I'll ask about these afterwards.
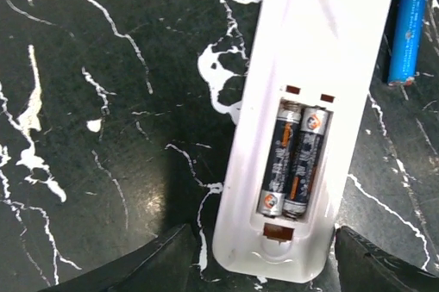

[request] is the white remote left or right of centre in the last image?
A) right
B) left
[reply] A
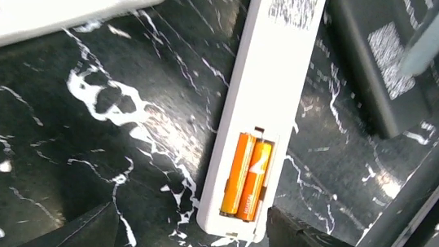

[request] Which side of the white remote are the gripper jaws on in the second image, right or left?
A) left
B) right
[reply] A
